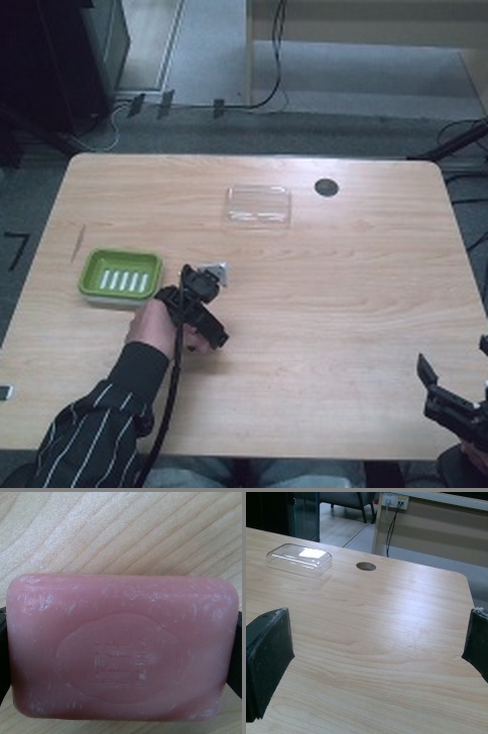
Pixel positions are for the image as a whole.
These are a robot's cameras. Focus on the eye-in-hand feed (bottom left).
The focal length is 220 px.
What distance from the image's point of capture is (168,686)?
0.248 feet

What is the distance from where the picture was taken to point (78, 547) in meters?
0.09

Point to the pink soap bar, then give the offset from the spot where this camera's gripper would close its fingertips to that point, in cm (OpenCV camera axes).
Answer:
(122,648), offset (0.6, 0.9, -4.2)

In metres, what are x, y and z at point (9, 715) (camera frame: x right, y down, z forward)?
(-0.057, 0.052, 0.104)

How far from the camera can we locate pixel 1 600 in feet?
0.30

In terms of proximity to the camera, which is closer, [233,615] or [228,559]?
[233,615]

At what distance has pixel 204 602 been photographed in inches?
2.73

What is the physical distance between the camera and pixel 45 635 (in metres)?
0.07

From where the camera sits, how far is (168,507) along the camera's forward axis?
92mm

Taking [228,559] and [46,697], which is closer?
[46,697]

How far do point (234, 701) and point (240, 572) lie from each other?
0.204 feet

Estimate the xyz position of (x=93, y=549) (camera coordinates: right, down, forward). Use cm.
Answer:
(-1.2, -2.7, 9.3)

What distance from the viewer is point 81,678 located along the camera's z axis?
0.233 feet

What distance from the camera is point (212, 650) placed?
7.5 centimetres

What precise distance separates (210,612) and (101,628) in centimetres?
3.3

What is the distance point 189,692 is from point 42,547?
8.0 centimetres

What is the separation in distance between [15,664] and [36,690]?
1.1 centimetres
